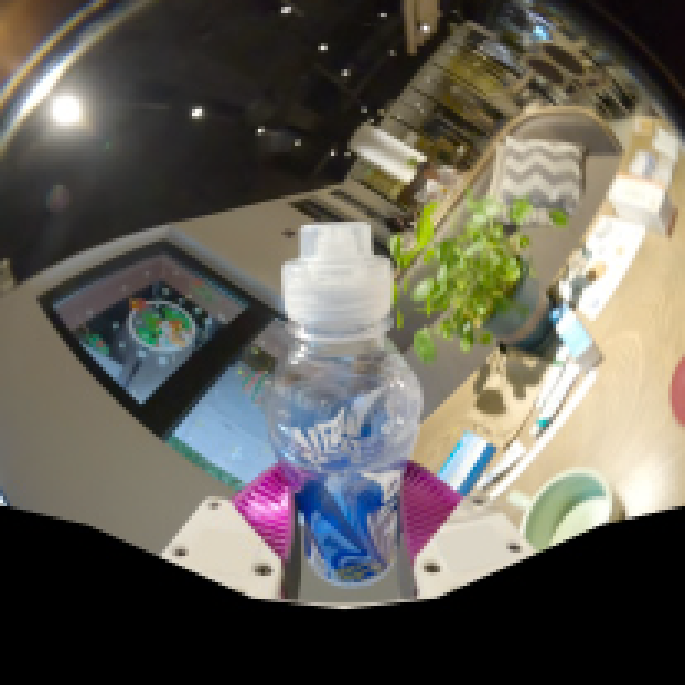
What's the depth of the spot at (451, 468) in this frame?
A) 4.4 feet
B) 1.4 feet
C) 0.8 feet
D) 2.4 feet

B) 1.4 feet

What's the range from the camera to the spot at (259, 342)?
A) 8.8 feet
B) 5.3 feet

B) 5.3 feet

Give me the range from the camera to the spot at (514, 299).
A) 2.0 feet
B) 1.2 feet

B) 1.2 feet

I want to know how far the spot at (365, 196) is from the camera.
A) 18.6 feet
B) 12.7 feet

A) 18.6 feet

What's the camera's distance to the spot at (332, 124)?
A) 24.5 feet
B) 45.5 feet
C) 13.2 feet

C) 13.2 feet

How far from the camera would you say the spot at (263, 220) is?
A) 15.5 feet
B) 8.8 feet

B) 8.8 feet

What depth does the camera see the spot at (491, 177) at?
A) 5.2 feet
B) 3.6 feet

B) 3.6 feet

